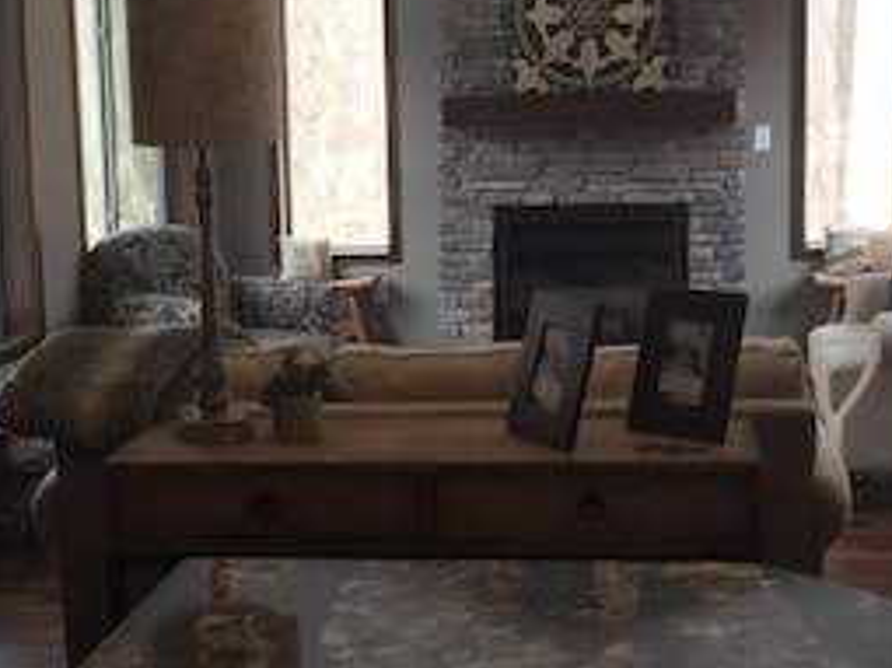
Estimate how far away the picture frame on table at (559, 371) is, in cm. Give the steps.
Endpoints: (569, 289), (537, 445)
True size ~ 27.9 cm
Apparent size = sqrt((569 - 537)**2 + (445 - 289)**2) = 159 px
Focal length ~ 1860 px
Depth = focal length * true size / apparent size = 1860 * 27.9 / 159 = 326.4 cm
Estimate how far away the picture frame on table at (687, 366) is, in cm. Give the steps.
Endpoints: (702, 289), (676, 441)
True size ~ 26.6 cm
Apparent size = sqrt((702 - 676)**2 + (441 - 289)**2) = 154 px
Depth = focal length * true size / apparent size = 1860 * 26.6 / 154 = 321.3 cm
